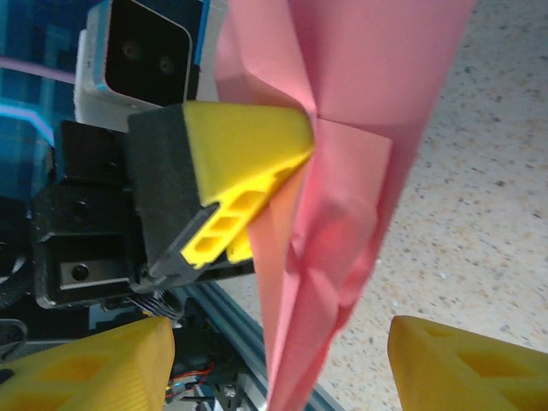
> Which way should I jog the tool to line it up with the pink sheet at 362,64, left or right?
right
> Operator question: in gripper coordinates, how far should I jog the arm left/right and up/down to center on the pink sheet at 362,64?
right: 0.023 m and up: 0.067 m
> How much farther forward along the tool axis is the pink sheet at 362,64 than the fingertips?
about 0.034 m
